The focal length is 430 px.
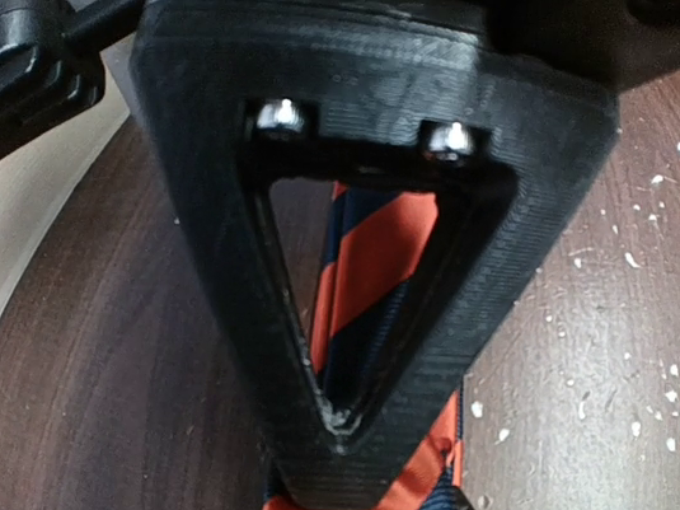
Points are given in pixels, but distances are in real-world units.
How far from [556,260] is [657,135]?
3.84 inches

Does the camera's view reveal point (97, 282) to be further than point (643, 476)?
Yes

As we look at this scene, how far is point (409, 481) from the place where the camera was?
0.072 meters

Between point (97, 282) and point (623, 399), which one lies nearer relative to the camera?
point (623, 399)

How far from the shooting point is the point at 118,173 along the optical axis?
17.6 cm

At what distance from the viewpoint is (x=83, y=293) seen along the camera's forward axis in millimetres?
143

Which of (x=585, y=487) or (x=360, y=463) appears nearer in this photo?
(x=360, y=463)

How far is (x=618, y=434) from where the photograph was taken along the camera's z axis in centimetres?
9.4

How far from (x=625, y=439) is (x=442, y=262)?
0.288 feet

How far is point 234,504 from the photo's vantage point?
0.098 metres

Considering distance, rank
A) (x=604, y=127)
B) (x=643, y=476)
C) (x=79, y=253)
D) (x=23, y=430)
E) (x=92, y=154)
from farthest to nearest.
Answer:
(x=92, y=154) → (x=79, y=253) → (x=23, y=430) → (x=643, y=476) → (x=604, y=127)

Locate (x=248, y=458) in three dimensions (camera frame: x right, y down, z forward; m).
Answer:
(-0.026, 0.054, 0.105)

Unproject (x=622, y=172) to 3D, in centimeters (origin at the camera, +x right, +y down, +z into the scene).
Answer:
(11.1, -3.5, 14.3)

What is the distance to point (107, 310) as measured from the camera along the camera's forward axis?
0.137m

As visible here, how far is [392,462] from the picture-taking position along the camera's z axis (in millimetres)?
66

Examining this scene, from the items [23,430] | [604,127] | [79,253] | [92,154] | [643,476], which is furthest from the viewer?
[92,154]

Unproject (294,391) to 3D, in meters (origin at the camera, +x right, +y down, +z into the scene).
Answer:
(-0.007, 0.020, 0.061)

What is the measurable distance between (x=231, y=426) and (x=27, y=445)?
0.267 feet

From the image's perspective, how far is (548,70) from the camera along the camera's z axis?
4.4 centimetres

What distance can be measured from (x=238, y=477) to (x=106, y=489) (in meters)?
0.045

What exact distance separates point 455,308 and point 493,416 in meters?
0.063

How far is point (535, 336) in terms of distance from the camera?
0.113m
